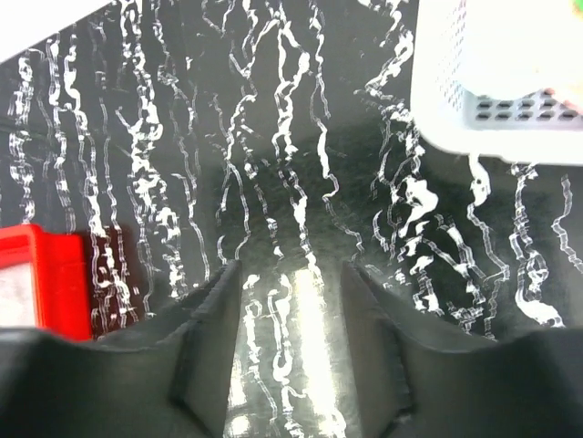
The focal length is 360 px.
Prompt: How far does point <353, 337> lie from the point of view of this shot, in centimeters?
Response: 12.3 cm

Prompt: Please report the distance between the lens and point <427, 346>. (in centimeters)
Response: 6.4 cm

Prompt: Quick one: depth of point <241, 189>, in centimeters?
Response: 42.1 cm

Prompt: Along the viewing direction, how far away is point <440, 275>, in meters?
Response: 0.337 m

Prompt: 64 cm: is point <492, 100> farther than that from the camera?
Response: No

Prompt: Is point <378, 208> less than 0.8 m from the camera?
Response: Yes

